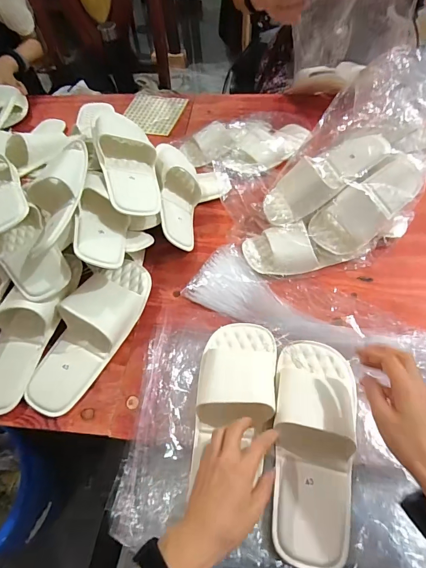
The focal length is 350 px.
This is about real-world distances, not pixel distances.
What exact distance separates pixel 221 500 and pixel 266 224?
45.4 cm

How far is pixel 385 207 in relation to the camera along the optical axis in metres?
0.628

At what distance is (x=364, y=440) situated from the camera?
1.540ft

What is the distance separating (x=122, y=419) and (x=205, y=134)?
62.7 cm

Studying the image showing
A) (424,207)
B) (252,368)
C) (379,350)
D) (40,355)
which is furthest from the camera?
(424,207)

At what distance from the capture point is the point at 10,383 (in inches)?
20.98

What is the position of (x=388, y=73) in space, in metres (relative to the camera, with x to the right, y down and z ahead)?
(0.299, -0.360, 0.595)

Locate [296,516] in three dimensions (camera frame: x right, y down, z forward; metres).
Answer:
(0.099, 0.277, 0.415)

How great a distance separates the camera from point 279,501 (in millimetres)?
426

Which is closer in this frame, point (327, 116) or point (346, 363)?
point (346, 363)

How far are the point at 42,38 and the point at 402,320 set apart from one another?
1.367 meters

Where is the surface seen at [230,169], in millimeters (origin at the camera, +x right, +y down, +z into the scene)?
(35, -223, 679)

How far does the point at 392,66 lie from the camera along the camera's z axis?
0.588 meters

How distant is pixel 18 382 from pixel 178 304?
0.272 metres

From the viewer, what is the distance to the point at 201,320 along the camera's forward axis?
57.0cm

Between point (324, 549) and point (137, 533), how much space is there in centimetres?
21.8

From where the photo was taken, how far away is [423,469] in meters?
0.334

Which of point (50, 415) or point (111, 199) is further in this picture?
point (111, 199)

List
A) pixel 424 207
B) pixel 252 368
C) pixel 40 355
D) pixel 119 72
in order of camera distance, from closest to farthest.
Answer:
pixel 252 368 < pixel 40 355 < pixel 424 207 < pixel 119 72

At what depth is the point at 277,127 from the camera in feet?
2.860

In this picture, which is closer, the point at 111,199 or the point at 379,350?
the point at 379,350

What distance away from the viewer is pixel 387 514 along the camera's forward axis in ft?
1.406

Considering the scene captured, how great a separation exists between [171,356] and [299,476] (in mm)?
242
